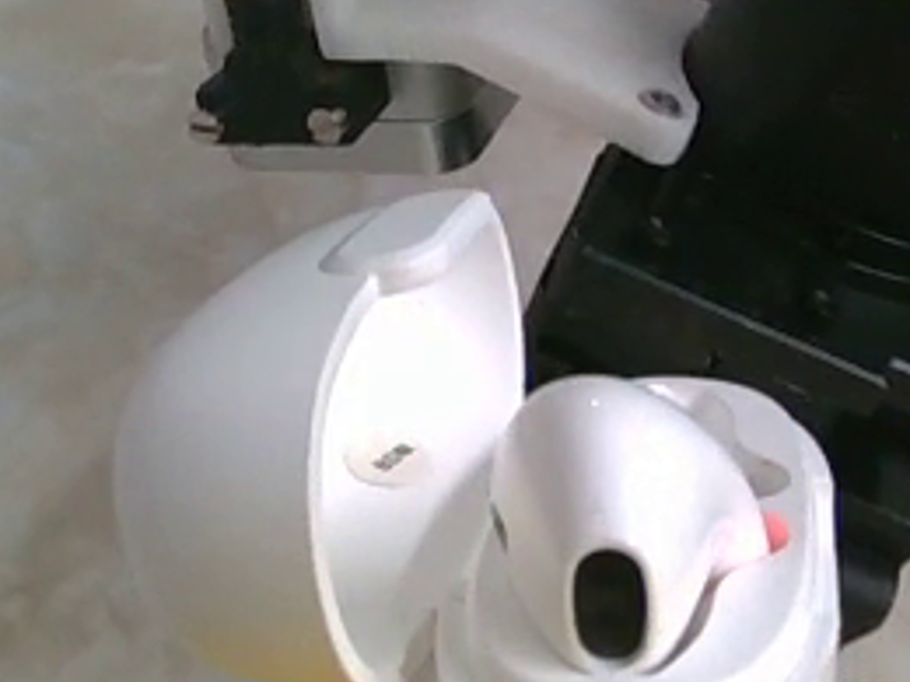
Query: Before I do anything, I need to know how wide the earbud at [621, 505] is. [cm]
Result: About 1.2 cm
Query: Give me the range from the camera to the earbud at [621, 505]. [cm]
Result: About 6.4 cm
